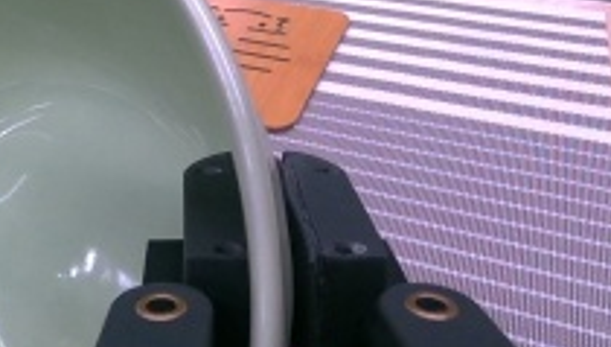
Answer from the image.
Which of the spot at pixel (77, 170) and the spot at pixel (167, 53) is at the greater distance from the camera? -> the spot at pixel (77, 170)
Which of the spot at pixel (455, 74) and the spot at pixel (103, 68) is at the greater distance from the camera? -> the spot at pixel (455, 74)
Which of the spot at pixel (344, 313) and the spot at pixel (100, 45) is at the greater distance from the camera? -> the spot at pixel (100, 45)
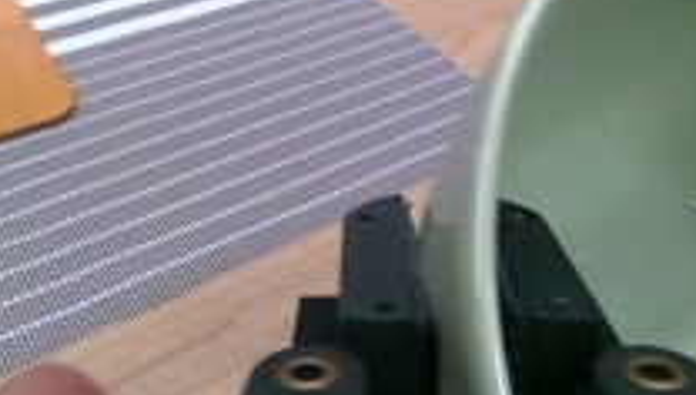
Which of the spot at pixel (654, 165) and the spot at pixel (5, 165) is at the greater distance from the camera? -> the spot at pixel (5, 165)
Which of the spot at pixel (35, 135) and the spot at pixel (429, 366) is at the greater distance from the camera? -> the spot at pixel (35, 135)
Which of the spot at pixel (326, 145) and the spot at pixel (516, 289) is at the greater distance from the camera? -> the spot at pixel (326, 145)
